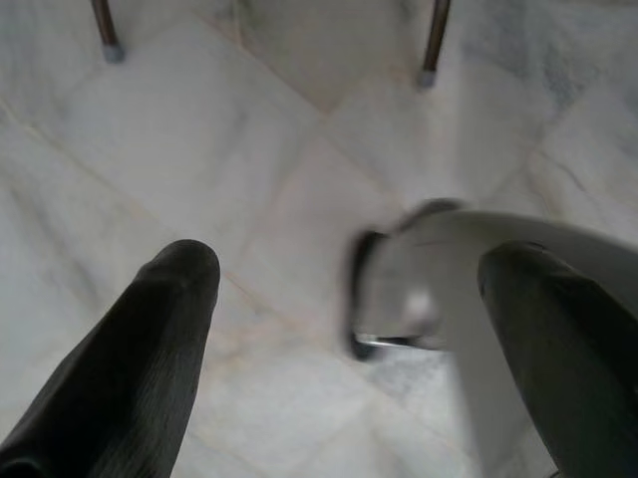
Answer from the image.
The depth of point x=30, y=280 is 23.2 inches.
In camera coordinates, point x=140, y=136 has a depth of 22.7 inches.
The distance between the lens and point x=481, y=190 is 23.9 inches.
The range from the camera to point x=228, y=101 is 22.8 inches.
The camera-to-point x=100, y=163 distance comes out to 22.8 inches.
